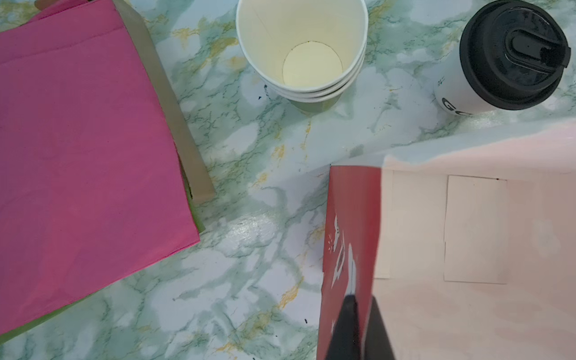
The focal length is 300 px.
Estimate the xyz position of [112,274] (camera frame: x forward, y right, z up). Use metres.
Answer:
(0.289, -0.136, -0.068)

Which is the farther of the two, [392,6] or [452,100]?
[392,6]

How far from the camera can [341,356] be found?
73 millimetres

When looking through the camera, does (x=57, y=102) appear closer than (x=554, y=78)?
No

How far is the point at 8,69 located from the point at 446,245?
437mm

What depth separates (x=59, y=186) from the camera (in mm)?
304

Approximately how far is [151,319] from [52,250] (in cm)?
11.1

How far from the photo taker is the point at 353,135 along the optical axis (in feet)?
1.080

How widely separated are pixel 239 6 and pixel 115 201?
0.194 meters

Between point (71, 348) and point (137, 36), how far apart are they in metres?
0.291

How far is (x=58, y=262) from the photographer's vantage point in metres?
0.297

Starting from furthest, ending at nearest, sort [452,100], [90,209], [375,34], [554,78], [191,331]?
[191,331], [375,34], [90,209], [452,100], [554,78]

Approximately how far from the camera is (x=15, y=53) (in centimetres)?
31.1

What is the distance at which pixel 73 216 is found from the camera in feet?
0.987

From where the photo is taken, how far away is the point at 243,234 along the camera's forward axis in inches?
13.58

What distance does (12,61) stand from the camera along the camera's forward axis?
31.1 centimetres

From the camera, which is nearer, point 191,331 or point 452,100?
point 452,100

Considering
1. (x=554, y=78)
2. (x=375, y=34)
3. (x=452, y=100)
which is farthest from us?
(x=375, y=34)

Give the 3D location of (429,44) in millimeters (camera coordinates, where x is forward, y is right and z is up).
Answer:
(317, 167, 150)

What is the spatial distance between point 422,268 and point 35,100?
0.390 meters

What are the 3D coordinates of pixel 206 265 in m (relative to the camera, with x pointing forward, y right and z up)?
(0.350, -0.079, -0.081)

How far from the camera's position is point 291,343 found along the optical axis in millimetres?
341

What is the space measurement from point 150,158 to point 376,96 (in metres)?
0.232
